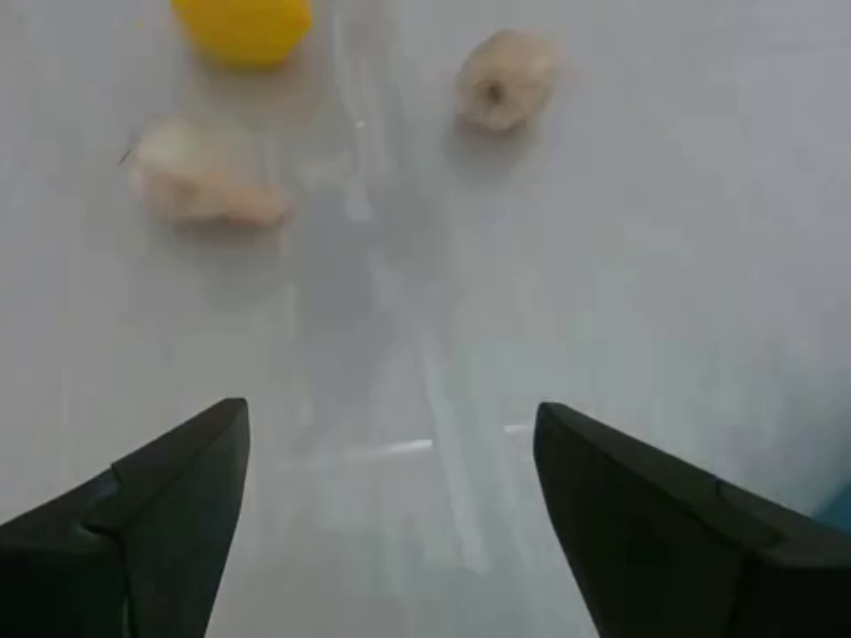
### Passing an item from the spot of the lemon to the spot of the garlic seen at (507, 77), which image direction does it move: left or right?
right

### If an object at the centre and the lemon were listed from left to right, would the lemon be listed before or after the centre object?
before

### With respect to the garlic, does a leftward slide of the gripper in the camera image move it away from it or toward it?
away from it

